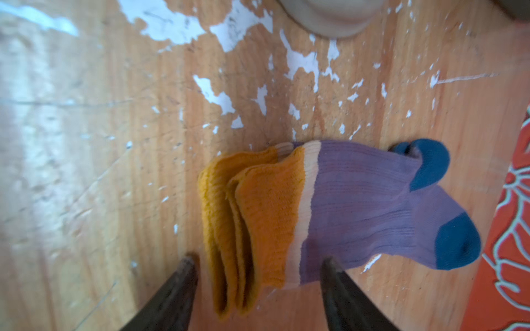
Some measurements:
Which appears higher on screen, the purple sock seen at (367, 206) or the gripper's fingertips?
the purple sock seen at (367, 206)
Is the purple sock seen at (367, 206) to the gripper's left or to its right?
right
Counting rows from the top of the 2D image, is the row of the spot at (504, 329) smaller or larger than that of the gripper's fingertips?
larger
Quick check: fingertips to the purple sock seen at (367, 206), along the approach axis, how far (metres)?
0.046
